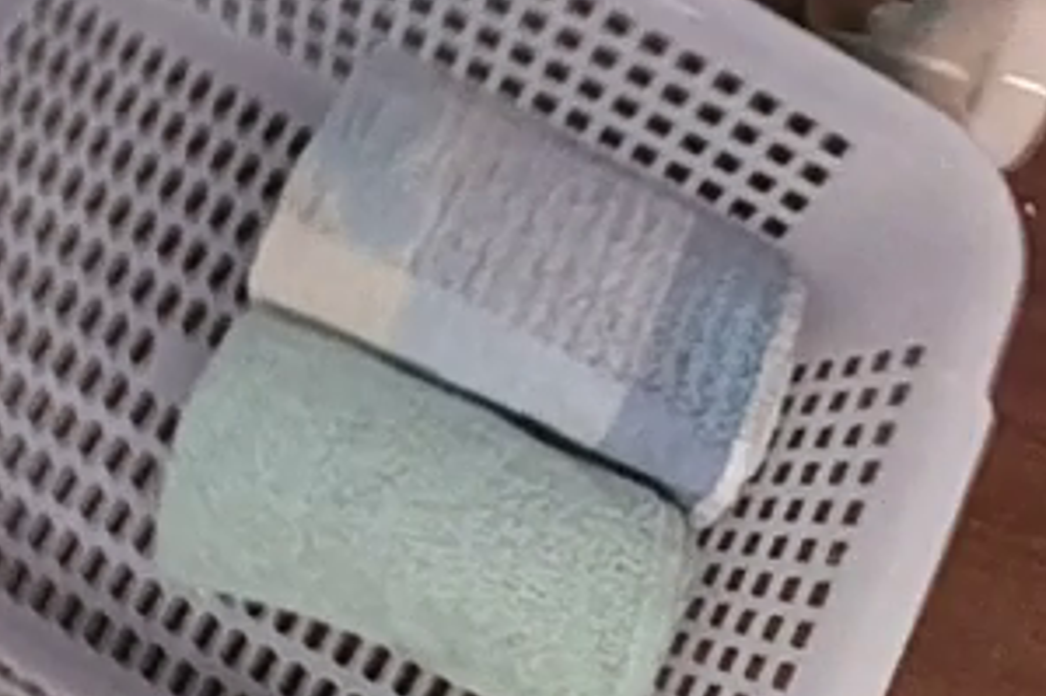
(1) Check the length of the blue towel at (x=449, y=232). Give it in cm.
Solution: 14cm
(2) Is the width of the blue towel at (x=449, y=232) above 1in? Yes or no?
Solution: Yes
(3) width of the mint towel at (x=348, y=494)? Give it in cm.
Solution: 6cm
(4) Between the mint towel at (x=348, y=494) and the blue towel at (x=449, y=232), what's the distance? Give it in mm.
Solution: 70mm
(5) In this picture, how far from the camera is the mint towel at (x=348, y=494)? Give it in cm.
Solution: 27cm
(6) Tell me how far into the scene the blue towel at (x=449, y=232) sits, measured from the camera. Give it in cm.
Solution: 29cm
